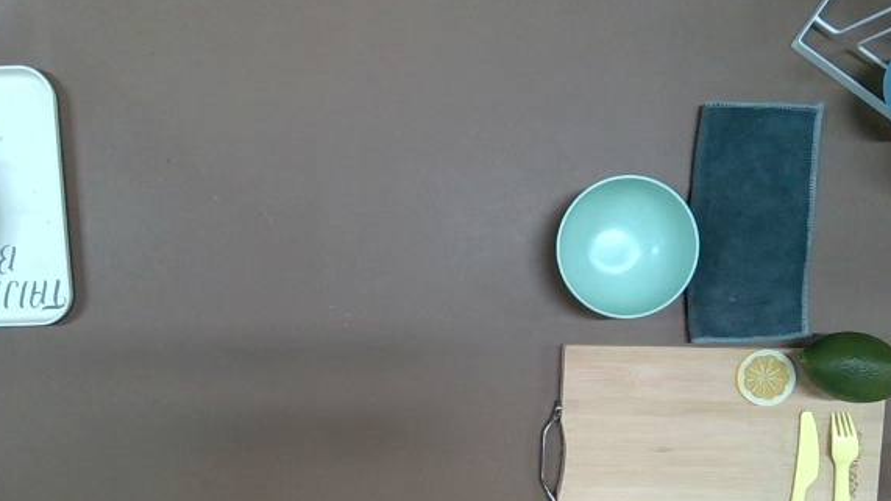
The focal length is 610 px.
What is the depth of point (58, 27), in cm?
61.1
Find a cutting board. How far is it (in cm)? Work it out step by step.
Position in the image: (676, 467)
Edge pixels: (563, 453), (879, 465)
Size in the image = √((879 − 563)² + (465 − 453)²) = 316 px
Physical size ≈ 32.6 cm
Distance = focal length × physical size ÷ size in the image = 610 × 32.6 ÷ 316 = 62.9 cm
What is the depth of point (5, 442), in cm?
65.1
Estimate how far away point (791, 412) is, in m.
0.613
